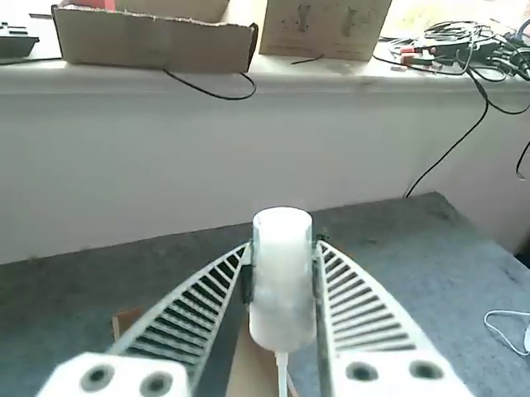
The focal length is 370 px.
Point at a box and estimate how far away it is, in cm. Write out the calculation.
Pixel: (144, 39)
Edge pixels: (58, 36), (256, 36)
Apparent size = 256 - 58 = 198 px
Actual size ≈ 17.6 cm
Depth = focal length · actual size / apparent size = 370 · 17.6 / 198 = 32.9 cm
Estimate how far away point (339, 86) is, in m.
0.495
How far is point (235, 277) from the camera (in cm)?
11.5
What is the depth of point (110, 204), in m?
0.487
